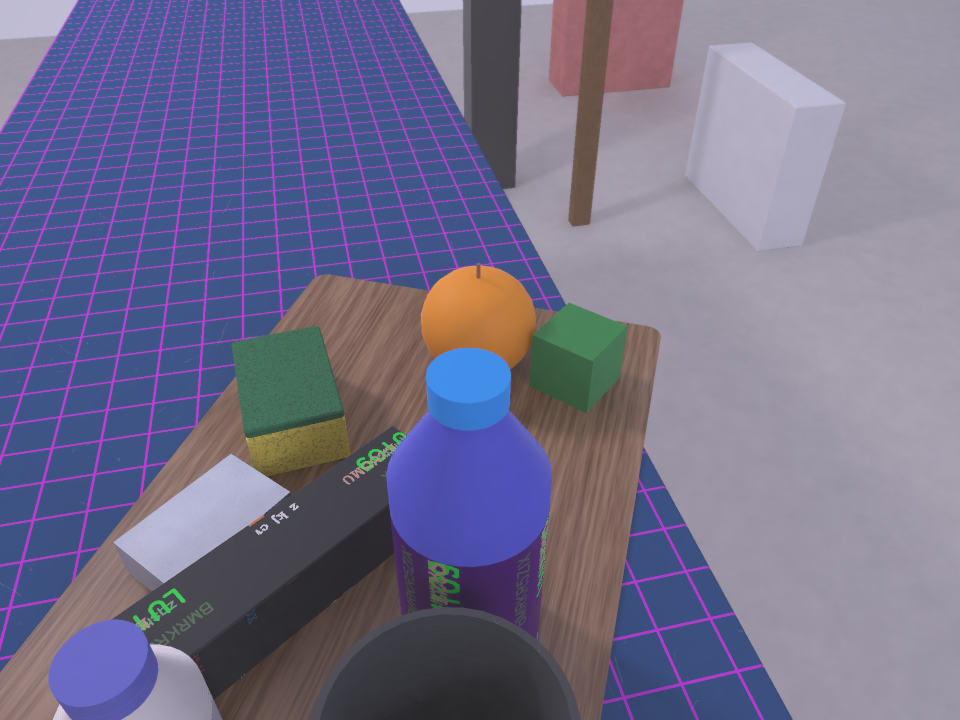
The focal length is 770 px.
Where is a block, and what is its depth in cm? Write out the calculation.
Pixel: (577, 356)
Edge pixels: (558, 399), (593, 313)
Size in pixels = √((593 - 558)² + (399 - 313)²) = 93 px
Actual size ≈ 6.1 cm
Distance from the camera = focal length × actual size / size in pixels = 770 × 6.1 / 93 = 50.5 cm
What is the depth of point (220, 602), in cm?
34.6
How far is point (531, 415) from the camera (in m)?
0.50
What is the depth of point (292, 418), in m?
0.44
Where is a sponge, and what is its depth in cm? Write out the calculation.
Pixel: (289, 401)
Edge pixels: (241, 410), (338, 391)
Size in pixels = √((338 - 241)² + (410 - 391)²) = 99 px
Actual size ≈ 5.5 cm
Distance from the camera = focal length × actual size / size in pixels = 770 × 5.5 / 99 = 42.8 cm
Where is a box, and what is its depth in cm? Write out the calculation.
Pixel: (276, 570)
Edge pixels: (254, 521), (318, 614)
Size in pixels = √((318 - 254)² + (614 - 521)²) = 113 px
Actual size ≈ 5.6 cm
Distance from the camera = focal length × actual size / size in pixels = 770 × 5.6 / 113 = 38.2 cm
